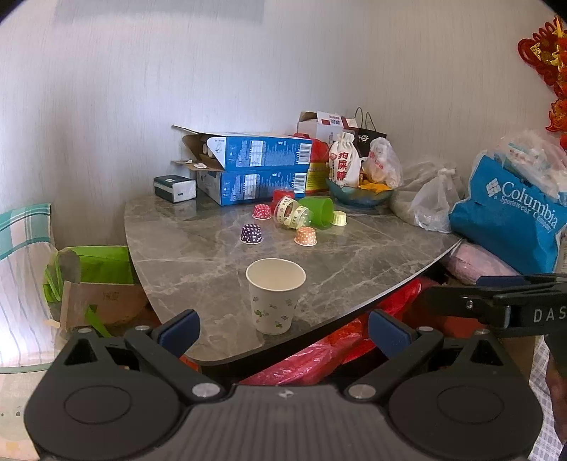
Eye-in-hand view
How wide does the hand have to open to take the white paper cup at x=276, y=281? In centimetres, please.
Something like 6 cm.

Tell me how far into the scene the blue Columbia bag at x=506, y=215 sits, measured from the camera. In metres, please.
It's 0.54 m away.

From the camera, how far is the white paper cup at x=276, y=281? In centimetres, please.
Maybe 33 cm.

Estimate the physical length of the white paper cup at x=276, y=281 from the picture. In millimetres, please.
About 96 mm.

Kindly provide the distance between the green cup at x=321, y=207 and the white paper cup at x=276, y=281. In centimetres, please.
About 34 cm apart.

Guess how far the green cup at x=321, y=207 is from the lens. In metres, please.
Its depth is about 0.63 m.

